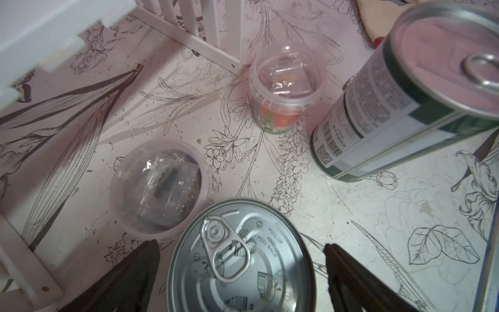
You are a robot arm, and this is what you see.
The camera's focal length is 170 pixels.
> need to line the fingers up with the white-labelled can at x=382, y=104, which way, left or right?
Right
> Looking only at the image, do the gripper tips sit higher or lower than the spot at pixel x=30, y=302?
Higher
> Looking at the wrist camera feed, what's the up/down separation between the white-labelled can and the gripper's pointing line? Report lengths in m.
Up 0.066 metres
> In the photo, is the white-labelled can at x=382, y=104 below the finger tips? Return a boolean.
False
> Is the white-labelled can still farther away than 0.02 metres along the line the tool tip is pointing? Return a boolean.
True
